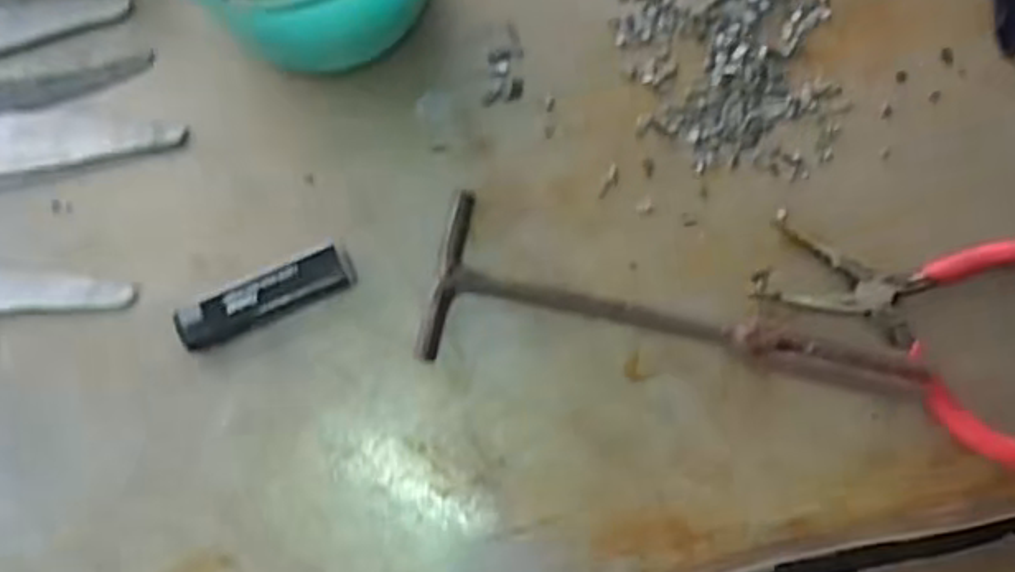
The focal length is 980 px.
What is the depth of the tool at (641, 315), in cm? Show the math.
Opposite edges: (454, 203), (935, 380)
True size parallel to the image plane ~ 22.9 cm
Size in pixels = sqrt((935 - 454)**2 + (380 - 203)**2) = 513 px
Depth = focal length * true size / size in pixels = 980 * 22.9 / 513 = 43.7 cm
